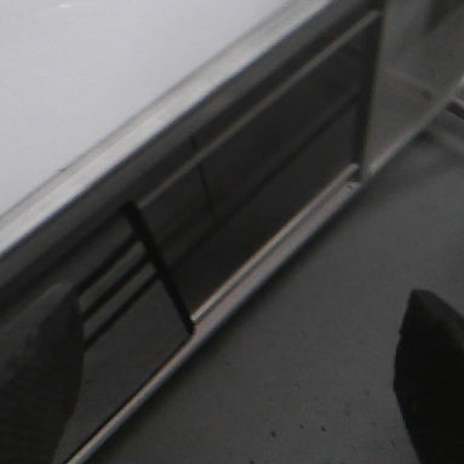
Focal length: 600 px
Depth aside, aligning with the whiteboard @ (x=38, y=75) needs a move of 0.11 m to the left and 0.00 m up.
